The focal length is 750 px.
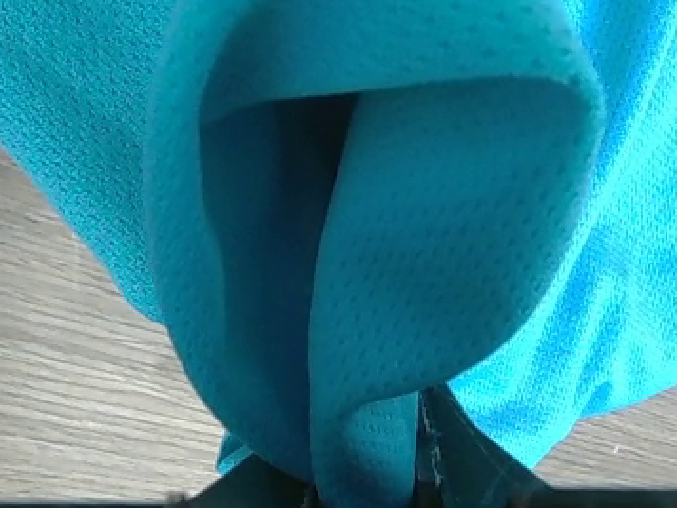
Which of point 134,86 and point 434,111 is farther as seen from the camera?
point 134,86

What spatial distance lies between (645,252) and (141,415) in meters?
0.138

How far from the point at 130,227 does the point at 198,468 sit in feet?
0.300

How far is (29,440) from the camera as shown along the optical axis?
198mm

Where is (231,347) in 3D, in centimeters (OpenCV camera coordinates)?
(-1.2, 1.1, 8.8)

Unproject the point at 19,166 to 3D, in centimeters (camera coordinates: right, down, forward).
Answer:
(-6.2, -1.7, 15.3)

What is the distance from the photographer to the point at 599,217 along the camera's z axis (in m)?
0.177

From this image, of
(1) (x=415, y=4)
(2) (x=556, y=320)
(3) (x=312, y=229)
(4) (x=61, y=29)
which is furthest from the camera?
(2) (x=556, y=320)

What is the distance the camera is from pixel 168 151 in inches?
3.16

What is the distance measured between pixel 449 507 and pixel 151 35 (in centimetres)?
10.5

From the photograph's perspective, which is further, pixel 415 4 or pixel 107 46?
pixel 107 46

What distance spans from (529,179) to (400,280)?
1.8cm

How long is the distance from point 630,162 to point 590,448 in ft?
0.406

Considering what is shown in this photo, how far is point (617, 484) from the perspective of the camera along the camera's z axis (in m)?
0.271

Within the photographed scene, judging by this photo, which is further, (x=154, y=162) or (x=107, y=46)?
(x=107, y=46)

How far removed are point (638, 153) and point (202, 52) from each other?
0.127 meters

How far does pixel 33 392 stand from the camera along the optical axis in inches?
7.55

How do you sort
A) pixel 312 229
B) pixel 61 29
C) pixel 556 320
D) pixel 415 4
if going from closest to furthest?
pixel 415 4
pixel 312 229
pixel 61 29
pixel 556 320

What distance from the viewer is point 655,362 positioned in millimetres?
197

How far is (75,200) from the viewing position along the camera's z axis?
0.153m

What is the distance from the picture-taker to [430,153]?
8.3 centimetres

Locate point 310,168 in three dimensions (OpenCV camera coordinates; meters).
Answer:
(-0.003, -0.011, 0.100)

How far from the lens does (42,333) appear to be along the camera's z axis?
0.184 meters
